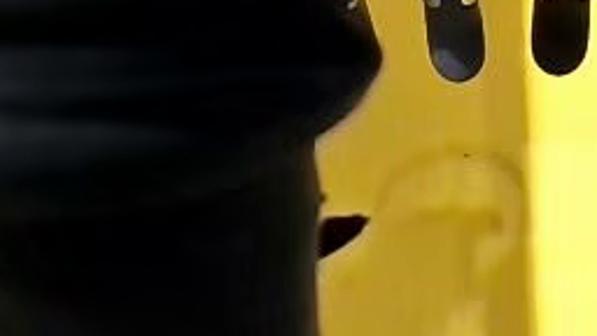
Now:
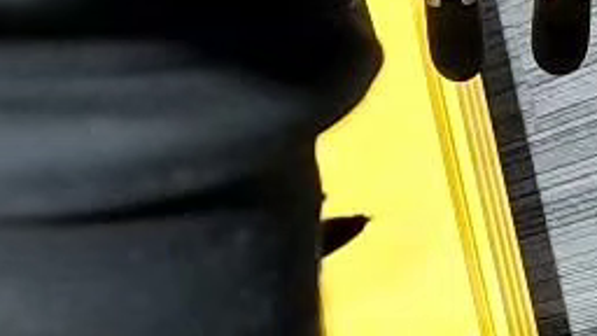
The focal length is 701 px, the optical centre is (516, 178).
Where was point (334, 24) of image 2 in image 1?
on the gripper
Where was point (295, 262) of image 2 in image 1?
on the gripper
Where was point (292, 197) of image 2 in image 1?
on the gripper
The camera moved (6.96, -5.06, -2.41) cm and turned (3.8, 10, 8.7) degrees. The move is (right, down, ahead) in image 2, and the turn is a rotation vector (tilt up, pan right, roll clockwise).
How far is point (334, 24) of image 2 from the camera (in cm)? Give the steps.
In image 1: it moves with the camera, so can't triangulate
Depth by eye ≈ 5.9 cm
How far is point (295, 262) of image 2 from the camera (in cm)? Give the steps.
In image 1: it moves with the camera, so can't triangulate
Depth by eye ≈ 6.7 cm
